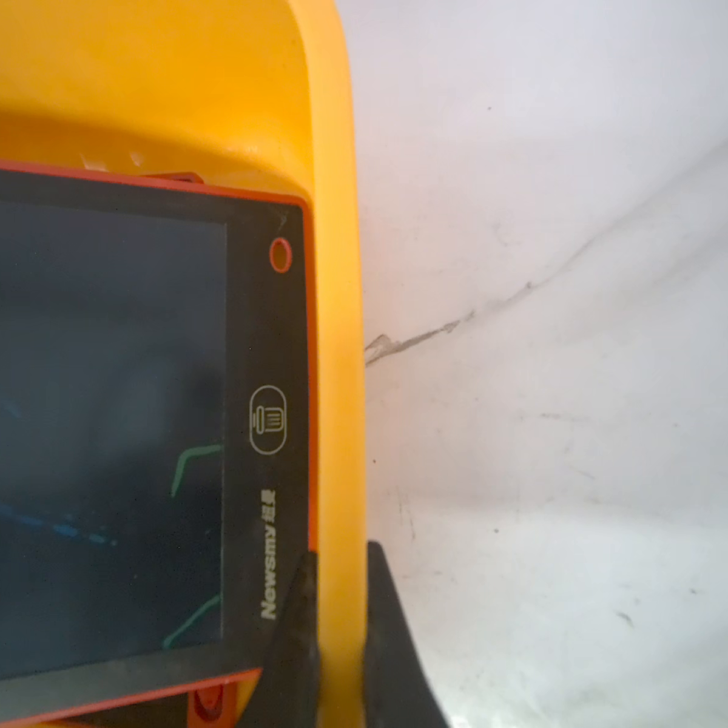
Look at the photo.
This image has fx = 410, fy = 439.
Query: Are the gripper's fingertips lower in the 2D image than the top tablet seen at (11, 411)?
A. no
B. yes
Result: B
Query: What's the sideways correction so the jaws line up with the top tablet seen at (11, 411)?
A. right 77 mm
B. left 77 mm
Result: B
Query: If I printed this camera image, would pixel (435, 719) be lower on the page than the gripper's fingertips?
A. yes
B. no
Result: A
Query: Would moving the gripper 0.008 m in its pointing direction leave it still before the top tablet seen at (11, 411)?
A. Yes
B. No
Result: A
